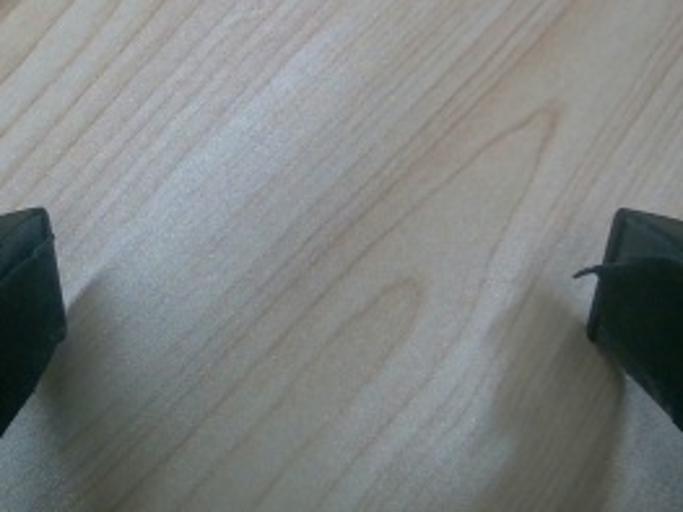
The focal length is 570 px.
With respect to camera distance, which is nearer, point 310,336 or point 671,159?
point 310,336

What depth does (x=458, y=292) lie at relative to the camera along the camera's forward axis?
0.10 metres

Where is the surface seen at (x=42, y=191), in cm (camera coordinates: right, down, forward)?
(-5.7, -1.2, 10.1)

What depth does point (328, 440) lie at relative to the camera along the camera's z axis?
0.297 ft

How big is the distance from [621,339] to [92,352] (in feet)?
0.27

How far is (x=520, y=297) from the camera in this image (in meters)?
0.10

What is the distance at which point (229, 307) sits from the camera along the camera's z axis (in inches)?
3.81

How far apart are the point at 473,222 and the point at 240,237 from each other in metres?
0.04

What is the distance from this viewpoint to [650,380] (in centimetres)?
8.0

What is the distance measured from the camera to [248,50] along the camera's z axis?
118 mm

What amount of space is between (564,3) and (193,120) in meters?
0.09

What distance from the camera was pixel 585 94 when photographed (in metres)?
0.12

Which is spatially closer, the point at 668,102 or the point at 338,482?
the point at 338,482

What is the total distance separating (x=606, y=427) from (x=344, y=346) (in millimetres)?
44

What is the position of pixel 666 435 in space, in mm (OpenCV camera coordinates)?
(52, 29, 96)

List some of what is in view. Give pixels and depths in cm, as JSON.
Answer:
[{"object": "bare wooden table", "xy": [292, 126], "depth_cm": 11.2}]

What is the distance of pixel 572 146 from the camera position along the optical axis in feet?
0.38
